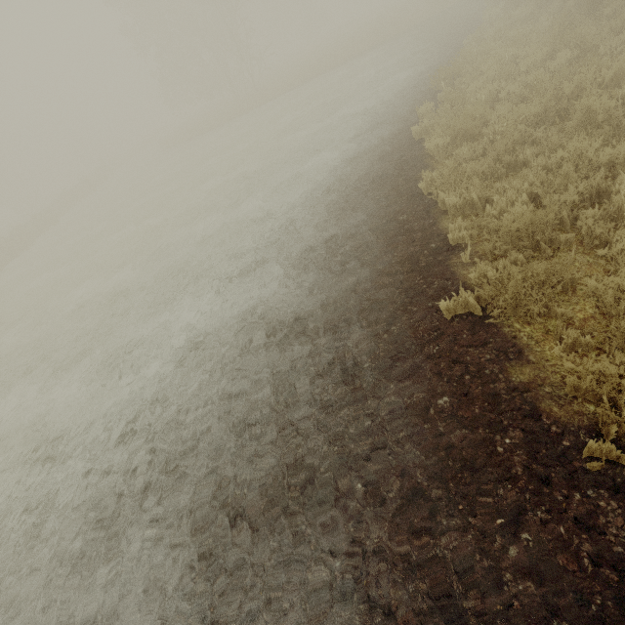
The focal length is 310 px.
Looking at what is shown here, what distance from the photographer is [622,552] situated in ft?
7.05

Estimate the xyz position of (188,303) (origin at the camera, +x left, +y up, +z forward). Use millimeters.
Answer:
(2994, 225, 7574)

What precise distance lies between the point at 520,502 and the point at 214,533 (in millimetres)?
3063

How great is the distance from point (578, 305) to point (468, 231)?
1964 millimetres

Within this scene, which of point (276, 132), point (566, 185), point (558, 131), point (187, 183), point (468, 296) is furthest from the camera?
point (187, 183)

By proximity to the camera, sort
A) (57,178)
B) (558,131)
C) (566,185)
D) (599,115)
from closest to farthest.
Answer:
(566,185), (599,115), (558,131), (57,178)

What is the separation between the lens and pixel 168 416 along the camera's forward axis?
511cm

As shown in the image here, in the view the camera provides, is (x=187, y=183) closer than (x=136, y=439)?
No

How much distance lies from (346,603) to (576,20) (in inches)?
546

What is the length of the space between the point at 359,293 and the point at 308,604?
3.82m

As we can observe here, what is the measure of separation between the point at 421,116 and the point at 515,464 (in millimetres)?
9511

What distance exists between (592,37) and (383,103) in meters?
6.54

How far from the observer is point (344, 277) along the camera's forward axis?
5594 millimetres

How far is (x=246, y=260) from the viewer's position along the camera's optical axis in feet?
25.7

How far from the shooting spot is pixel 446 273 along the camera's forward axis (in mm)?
4582

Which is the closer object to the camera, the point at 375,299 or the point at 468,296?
the point at 468,296

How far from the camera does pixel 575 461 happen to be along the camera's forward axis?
2568 mm

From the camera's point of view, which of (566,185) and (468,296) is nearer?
(468,296)

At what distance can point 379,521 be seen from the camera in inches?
113

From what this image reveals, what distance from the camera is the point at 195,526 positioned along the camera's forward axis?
361 centimetres

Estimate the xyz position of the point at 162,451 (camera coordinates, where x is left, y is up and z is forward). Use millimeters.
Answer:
(2220, -2061, 4629)

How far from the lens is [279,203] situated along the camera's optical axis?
953 centimetres
